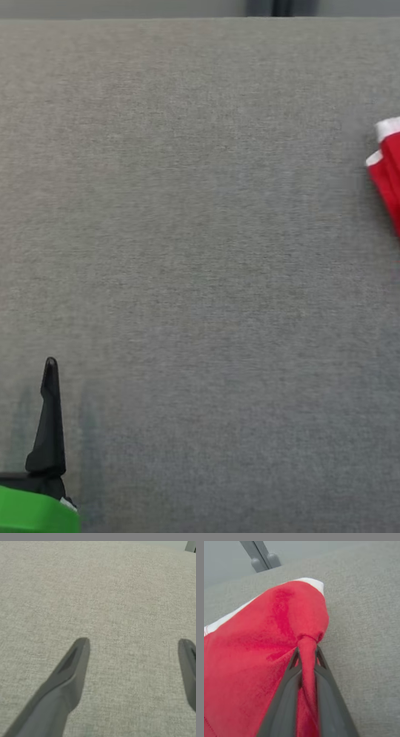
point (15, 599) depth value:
9 inches
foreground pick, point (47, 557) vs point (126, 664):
point (126, 664)
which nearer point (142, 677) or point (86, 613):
point (142, 677)
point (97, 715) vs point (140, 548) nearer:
point (97, 715)
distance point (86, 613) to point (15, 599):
3 inches
